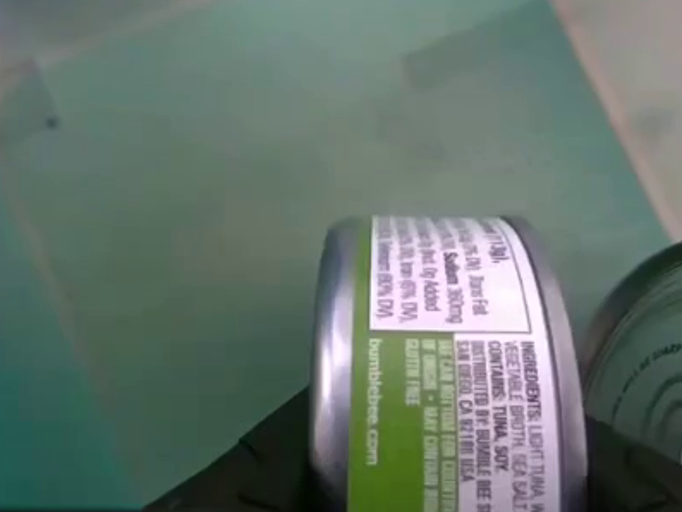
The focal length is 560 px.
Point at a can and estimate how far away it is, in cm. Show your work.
Pixel: (449, 456)
Opposite edges: (311, 408), (581, 408)
Size in pixels = 581 − 311 = 270 px
True size ≈ 3.3 cm
Distance = focal length × true size ÷ size in pixels = 560 × 3.3 ÷ 270 = 6.8 cm
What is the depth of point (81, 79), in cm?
15.5
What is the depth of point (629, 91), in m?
0.165
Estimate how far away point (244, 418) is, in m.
0.154
